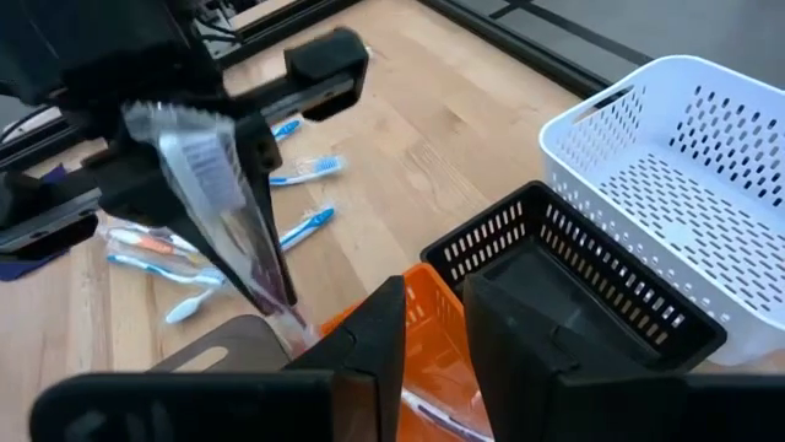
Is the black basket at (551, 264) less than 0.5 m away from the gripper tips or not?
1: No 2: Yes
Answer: 2
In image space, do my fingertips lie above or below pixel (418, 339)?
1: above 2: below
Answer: 1
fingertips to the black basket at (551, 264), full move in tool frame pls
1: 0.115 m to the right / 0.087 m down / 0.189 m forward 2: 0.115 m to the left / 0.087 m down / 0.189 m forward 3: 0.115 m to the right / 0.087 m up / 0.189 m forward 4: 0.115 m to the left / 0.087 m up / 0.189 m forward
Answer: 1
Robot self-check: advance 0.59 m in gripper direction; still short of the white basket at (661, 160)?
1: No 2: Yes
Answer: 1
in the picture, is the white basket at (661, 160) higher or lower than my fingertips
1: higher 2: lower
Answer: 1
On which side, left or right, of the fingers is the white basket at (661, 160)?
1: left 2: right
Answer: 2
